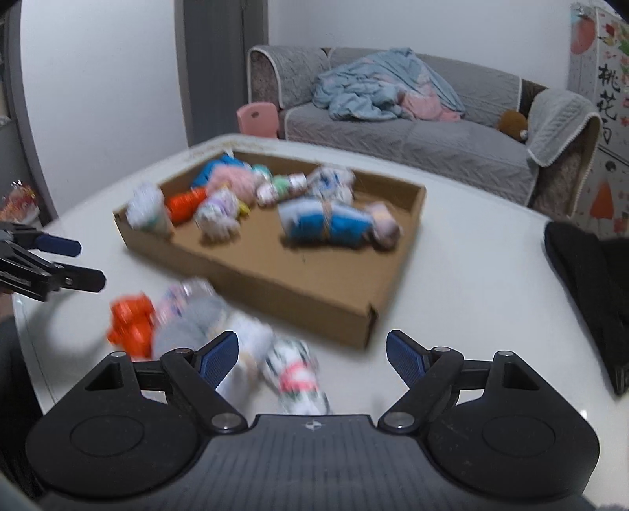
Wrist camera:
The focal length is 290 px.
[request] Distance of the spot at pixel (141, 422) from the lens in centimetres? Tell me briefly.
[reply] About 4.9 centimeters from the camera.
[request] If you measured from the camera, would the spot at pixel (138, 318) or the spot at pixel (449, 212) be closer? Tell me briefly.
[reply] The spot at pixel (138, 318) is in front.
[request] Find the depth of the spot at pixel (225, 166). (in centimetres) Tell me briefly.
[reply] Close to 36.0 centimeters.
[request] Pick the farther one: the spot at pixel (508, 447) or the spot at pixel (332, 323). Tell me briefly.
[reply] The spot at pixel (332, 323) is the more distant one.
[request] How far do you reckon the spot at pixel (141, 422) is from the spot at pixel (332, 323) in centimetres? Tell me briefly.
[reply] Around 16.9 centimeters.
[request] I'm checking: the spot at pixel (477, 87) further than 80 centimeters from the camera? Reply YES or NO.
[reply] YES
